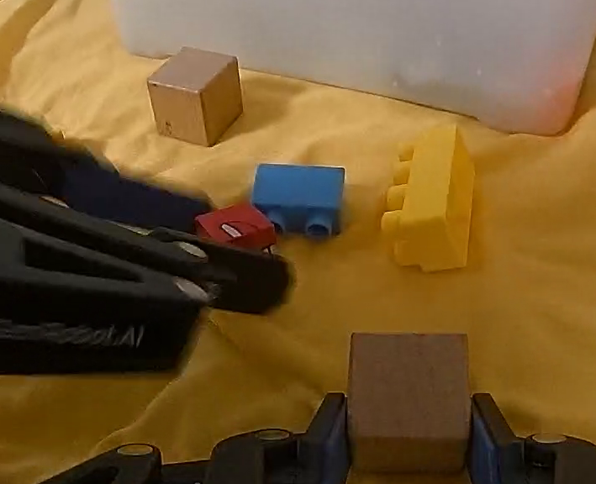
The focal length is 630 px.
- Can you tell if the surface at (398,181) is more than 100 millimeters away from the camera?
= Yes.
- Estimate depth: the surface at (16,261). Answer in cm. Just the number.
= 10.4
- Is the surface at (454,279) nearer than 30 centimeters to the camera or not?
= Yes.
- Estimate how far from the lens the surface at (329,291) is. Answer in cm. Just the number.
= 19.6
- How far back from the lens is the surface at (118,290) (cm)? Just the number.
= 11.5
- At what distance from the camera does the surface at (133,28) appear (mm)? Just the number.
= 307
